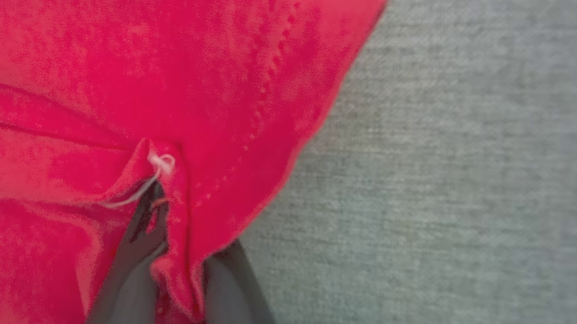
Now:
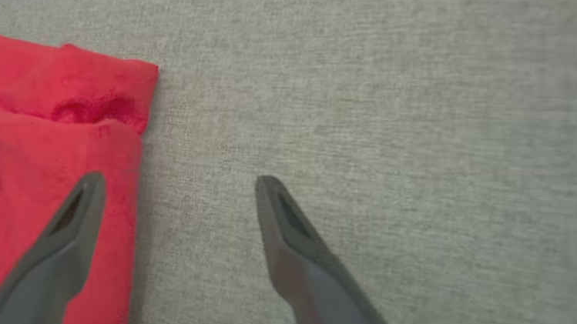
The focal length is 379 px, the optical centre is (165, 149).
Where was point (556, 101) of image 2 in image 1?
out of view
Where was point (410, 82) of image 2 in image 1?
out of view
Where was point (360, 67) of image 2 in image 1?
out of view
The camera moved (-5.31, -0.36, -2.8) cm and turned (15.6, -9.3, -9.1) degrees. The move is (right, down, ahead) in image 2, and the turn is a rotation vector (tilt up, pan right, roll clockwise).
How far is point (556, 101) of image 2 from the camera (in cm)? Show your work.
Same point in image 1: out of view, so can't triangulate
Depth: about 11.0 cm
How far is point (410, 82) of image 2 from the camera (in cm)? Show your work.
Same point in image 1: out of view, so can't triangulate
Depth: about 12.9 cm
